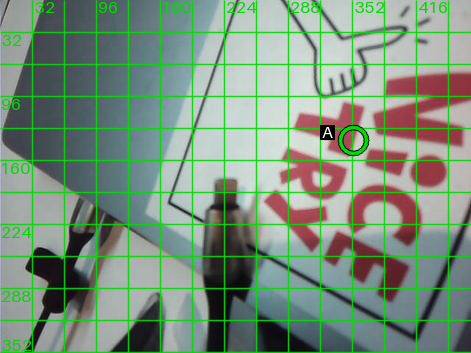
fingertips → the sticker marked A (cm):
6.1
